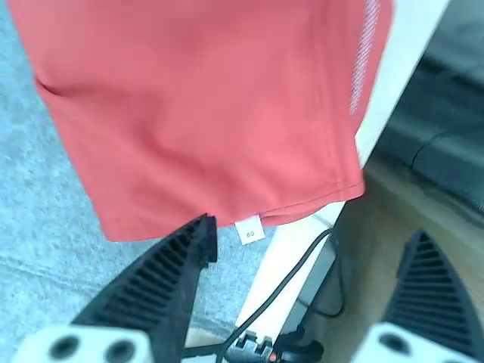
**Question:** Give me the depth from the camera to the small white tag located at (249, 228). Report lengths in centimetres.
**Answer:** About 23.6 centimetres from the camera.

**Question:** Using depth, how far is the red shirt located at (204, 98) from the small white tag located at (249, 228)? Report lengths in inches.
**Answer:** Looks like 3.6 inches.

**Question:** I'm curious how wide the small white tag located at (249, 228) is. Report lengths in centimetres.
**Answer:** It measures about 1.8 centimetres.

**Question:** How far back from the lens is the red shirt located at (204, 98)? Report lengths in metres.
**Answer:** About 0.210 metres.

